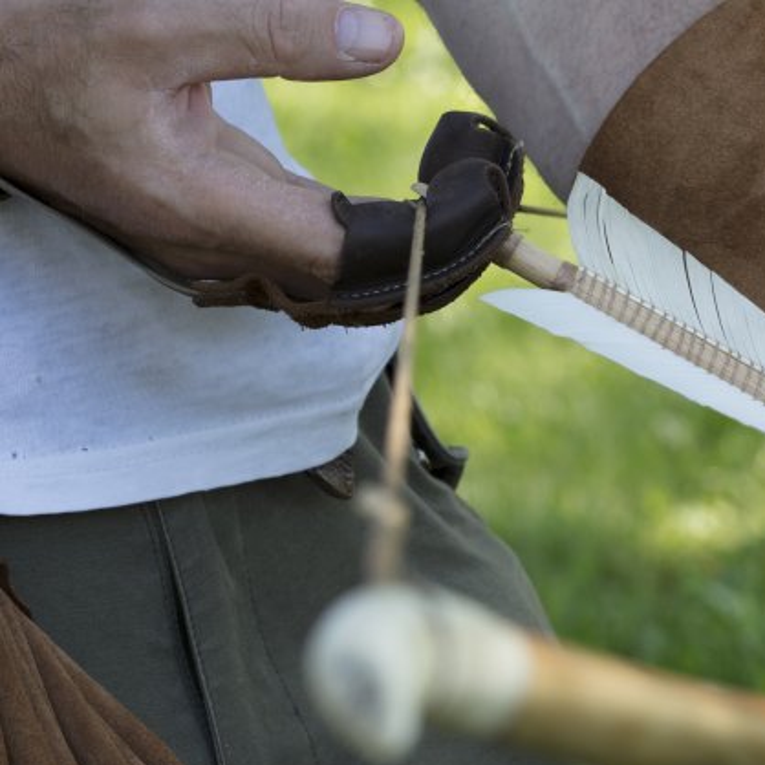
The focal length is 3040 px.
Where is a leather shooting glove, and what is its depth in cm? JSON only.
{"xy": [385, 237], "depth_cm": 86.2}
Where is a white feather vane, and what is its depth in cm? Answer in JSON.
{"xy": [747, 368], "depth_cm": 90.6}
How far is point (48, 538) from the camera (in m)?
0.927
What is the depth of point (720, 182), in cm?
99.8
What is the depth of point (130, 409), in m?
0.933
